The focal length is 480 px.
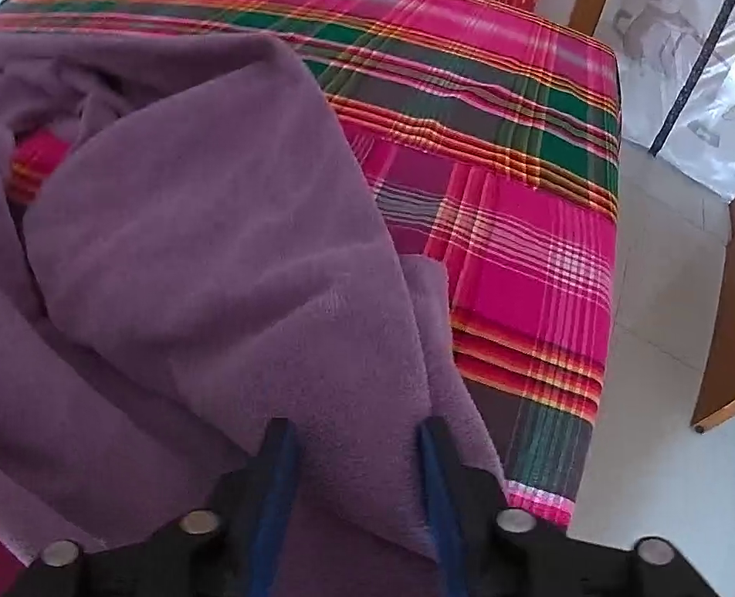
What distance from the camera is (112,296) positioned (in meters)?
0.160

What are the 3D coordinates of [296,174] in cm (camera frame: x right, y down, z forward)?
(-2.7, -4.7, 17.4)

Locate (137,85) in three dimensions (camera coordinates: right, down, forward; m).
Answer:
(-0.139, -0.131, 0.243)

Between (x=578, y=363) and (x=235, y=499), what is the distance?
17.4 cm

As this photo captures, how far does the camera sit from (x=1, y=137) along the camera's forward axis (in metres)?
0.188

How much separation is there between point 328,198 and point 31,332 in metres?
0.127

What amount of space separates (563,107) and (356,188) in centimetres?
25.0

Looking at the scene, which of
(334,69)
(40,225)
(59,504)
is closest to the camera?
(59,504)

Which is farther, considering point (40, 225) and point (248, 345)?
point (40, 225)

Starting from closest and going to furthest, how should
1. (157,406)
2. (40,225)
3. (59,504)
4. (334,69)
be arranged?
(59,504) → (157,406) → (40,225) → (334,69)

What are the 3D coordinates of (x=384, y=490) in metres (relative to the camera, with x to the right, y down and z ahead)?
(0.004, 0.047, 0.110)

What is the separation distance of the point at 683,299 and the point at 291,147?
4.456 ft

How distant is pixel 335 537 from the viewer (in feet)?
0.392

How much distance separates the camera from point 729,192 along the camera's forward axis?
4.633 ft

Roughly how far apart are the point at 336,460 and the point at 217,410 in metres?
0.043

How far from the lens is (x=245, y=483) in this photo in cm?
9.0

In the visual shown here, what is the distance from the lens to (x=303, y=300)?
0.466 ft

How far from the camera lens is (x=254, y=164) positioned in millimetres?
178

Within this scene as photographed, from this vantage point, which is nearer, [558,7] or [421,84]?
[421,84]

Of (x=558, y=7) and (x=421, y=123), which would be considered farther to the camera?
(x=558, y=7)

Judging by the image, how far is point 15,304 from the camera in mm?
168

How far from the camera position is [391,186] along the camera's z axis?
10.02 inches

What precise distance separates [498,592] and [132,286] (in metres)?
0.154
